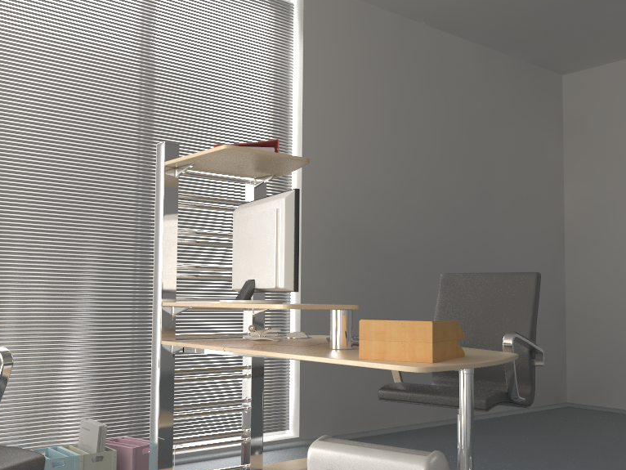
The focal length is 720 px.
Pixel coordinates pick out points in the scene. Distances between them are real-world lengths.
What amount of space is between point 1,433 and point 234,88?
2351 mm

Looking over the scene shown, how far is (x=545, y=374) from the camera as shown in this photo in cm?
632

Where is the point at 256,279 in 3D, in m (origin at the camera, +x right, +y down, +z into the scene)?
(-0.22, 0.17, 2.77)

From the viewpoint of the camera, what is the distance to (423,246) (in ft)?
17.7

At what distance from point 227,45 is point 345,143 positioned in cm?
104

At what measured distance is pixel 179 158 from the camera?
2.92 metres

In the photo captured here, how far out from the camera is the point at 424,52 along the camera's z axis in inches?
217

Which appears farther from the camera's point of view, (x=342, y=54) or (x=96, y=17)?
(x=342, y=54)

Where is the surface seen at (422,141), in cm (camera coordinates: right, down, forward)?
(81, -70, 544)

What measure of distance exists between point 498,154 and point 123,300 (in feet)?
11.6

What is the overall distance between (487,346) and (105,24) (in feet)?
8.49

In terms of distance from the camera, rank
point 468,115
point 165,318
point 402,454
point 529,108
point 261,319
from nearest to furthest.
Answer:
point 402,454 < point 165,318 < point 261,319 < point 468,115 < point 529,108

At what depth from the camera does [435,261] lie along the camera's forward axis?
5.46 metres

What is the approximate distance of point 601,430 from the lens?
17.3ft

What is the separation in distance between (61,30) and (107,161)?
2.32 ft

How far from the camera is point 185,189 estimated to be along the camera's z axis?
13.6 ft

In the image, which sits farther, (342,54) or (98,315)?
(342,54)

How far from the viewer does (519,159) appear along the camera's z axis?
6256 mm

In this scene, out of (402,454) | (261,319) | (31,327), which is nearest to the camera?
(402,454)

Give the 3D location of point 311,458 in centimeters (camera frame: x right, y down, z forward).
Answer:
(0, 74, 237)

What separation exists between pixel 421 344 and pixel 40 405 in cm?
228

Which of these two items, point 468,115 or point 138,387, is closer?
point 138,387

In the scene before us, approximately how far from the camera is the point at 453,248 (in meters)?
5.60
